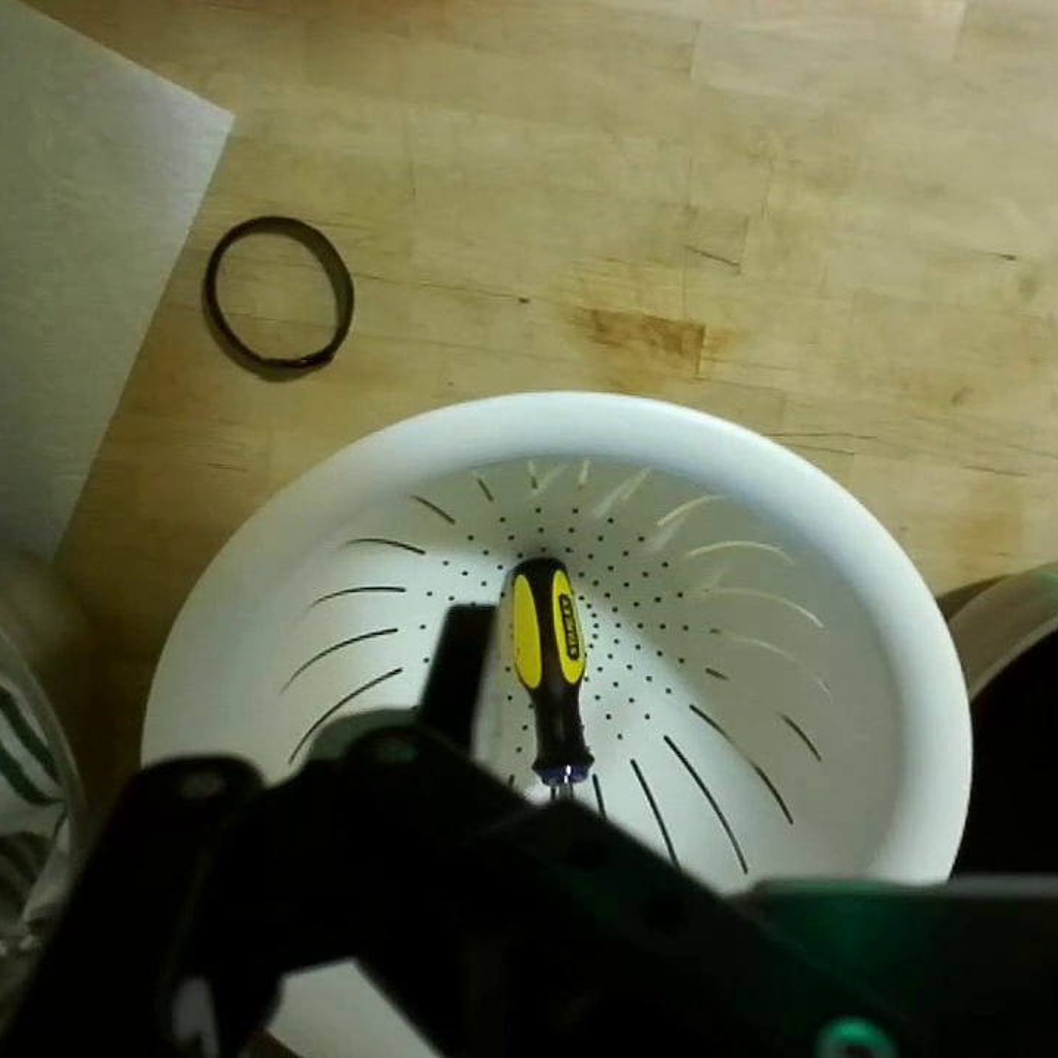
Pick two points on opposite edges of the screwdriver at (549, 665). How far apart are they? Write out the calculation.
True size ≈ 9.5 cm
Opposite edges: (526, 561), (575, 783)
Size in pixels = √((575 − 526)² + (783 − 561)²) = 227 px
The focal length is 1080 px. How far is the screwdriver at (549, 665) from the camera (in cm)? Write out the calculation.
Distance from the camera = focal length × true size / size in pixels = 1080 × 9.5 / 227 = 45.2 cm
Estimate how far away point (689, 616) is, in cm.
48.0
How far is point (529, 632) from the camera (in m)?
0.445
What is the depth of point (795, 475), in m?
0.317
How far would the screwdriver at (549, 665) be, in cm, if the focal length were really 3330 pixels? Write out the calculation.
Distance from the camera = focal length × true size / size in pixels = 3330 × 9.5 / 227 = 139.4 cm
